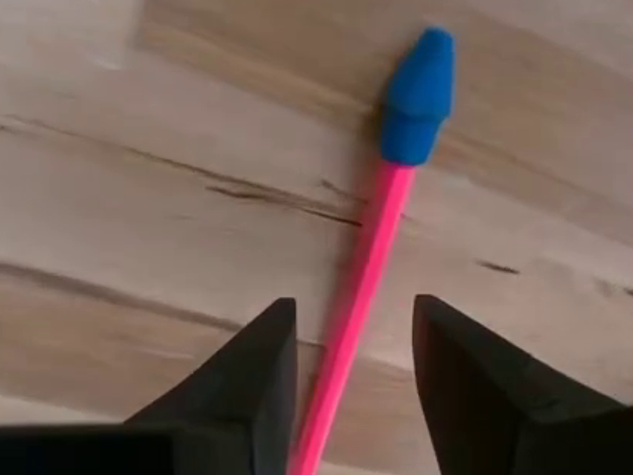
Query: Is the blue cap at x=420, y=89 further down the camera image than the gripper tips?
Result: no
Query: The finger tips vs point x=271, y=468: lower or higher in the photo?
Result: higher
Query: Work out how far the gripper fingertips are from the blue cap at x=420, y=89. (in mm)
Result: 49 millimeters
